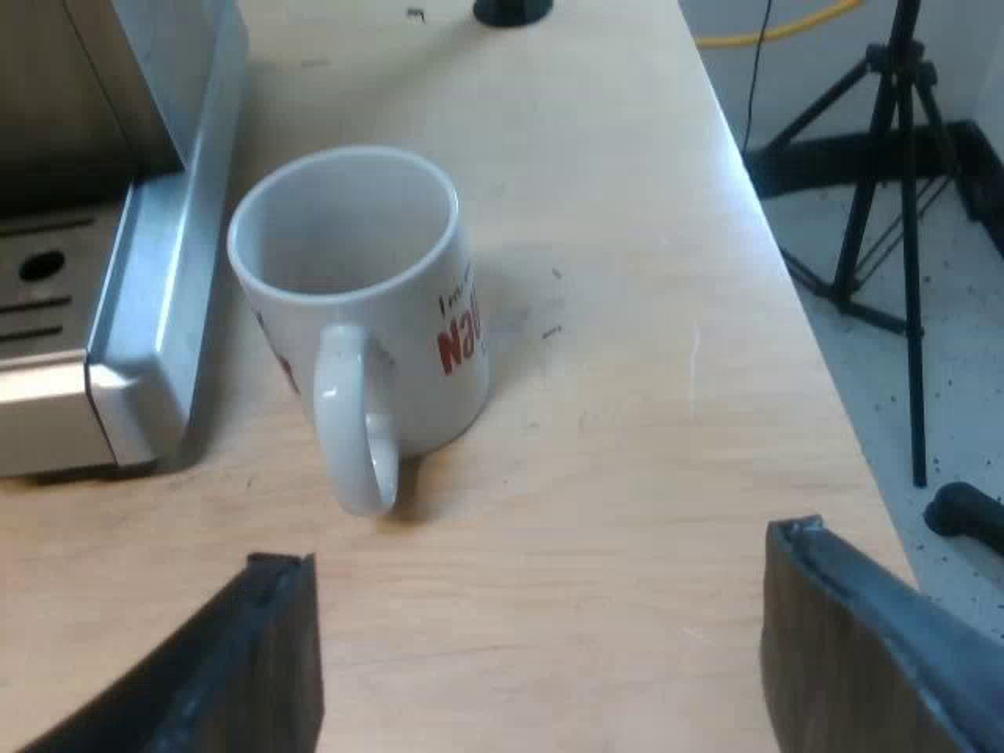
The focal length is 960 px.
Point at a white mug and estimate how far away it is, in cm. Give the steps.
Position in the image: (347, 247)
Opposite edges: (311, 155), (442, 444)
Apparent size = sqrt((442 - 311)^2 + (444 - 155)^2) = 317 px
Physical size ≈ 12.1 cm
Depth = focal length * physical size / apparent size = 960 * 12.1 / 317 = 36.6 cm
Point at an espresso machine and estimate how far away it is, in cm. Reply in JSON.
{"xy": [120, 90], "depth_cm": 40.4}
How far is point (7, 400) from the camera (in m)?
0.352
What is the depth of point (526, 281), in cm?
44.3
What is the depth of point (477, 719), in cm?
31.3
